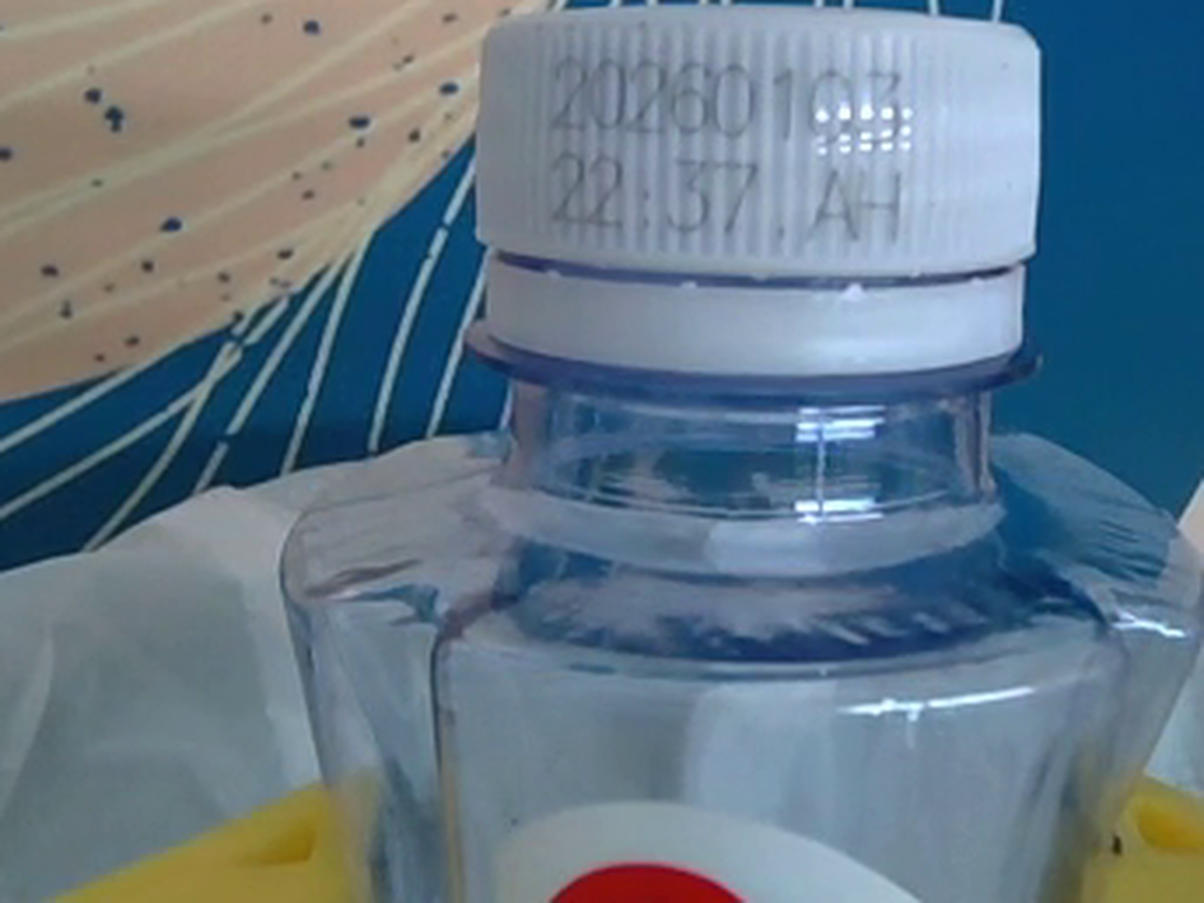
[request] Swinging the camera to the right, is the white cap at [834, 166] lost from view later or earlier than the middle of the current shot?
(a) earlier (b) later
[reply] b
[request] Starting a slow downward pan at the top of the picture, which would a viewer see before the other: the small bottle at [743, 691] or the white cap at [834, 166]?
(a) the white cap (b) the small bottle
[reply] a
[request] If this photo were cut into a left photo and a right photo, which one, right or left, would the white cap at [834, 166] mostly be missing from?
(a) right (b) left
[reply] b
